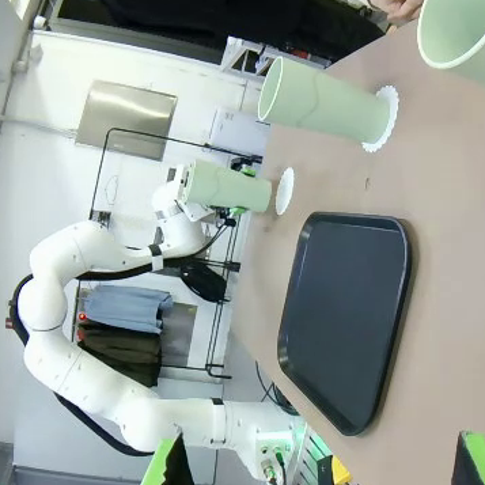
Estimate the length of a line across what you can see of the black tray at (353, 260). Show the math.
Actual size ≈ 26.4 cm
Edge pixels: (321, 411), (363, 215)
Size in pixels = √((363 − 321)² + (411 − 215)²) = 200 px
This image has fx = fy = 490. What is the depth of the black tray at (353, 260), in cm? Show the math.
Depth = focal length × actual size ÷ size in pixels = 490 × 26.4 ÷ 200 = 64.7 cm
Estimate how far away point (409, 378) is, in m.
0.497
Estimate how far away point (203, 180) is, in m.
0.943
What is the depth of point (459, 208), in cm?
45.8
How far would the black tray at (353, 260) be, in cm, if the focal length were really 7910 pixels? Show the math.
Depth = focal length × actual size ÷ size in pixels = 7910 × 26.4 ÷ 200 = 1044.1 cm
